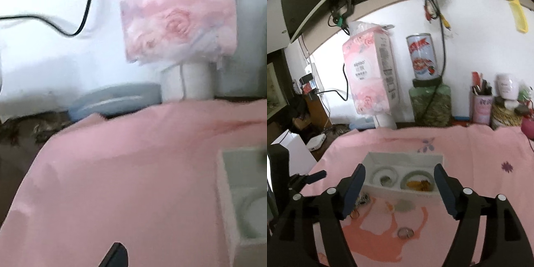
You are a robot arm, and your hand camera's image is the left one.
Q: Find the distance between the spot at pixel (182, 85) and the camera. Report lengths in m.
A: 0.309 metres
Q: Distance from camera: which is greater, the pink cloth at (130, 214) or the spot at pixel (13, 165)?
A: the spot at pixel (13, 165)
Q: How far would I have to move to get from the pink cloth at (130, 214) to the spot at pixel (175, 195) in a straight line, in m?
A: 0.046 metres
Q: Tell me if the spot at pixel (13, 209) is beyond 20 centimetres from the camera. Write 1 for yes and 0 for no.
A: 1
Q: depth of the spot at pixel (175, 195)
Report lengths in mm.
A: 226 millimetres
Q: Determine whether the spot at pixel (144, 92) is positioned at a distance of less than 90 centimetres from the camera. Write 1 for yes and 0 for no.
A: 1
